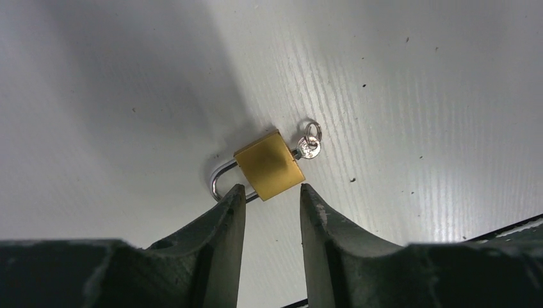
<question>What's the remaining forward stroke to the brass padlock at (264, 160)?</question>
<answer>2.2 centimetres</answer>
